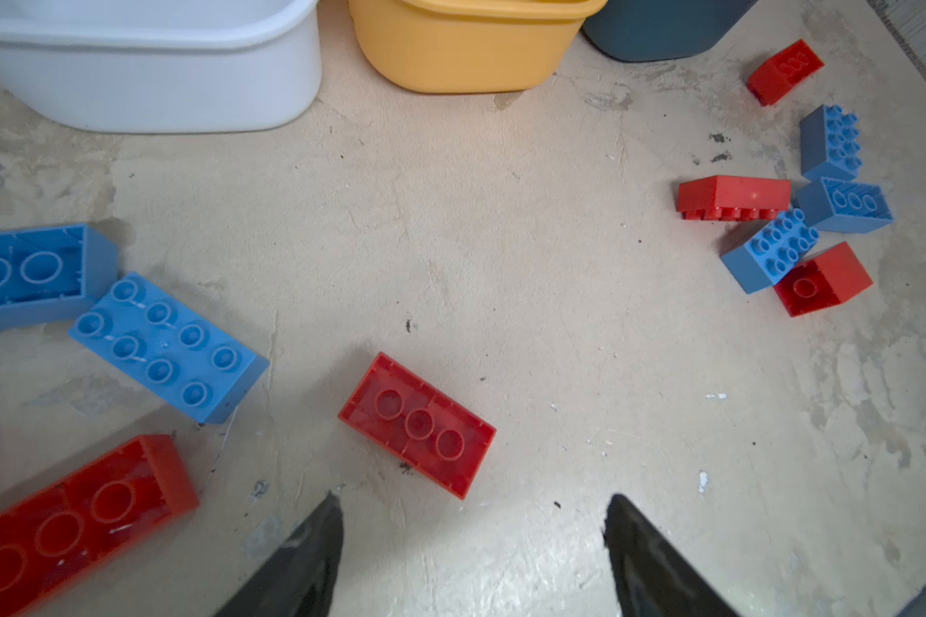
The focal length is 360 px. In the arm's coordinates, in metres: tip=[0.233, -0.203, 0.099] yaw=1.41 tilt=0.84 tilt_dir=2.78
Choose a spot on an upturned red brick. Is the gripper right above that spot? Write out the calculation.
Upturned red brick: at (417, 424)
Where the gripper would land: (438, 487)
Gap right in the picture: about -0.010 m
Gap up in the picture: about 0.025 m
Picture right, in the arm's axes = (cos(yaw), sin(yaw)) = (cos(1.41), sin(1.41)) = (0.160, 0.987)
Picture up, in the arm's axes = (-sin(yaw), cos(yaw)) = (-0.987, 0.160)
Move = gap right * picture right + gap up * picture up = -0.010 * (0.160, 0.987) + 0.025 * (-0.987, 0.160) = (-0.026, -0.006) m
New position = tip + move = (0.233, -0.203) + (-0.026, -0.006) = (0.207, -0.209) m
Length of the move = sqrt((-0.026)^2 + (-0.006)^2) = 0.027 m
Lined up (within 0.02 m)? 0.027 >= 0.02, so no
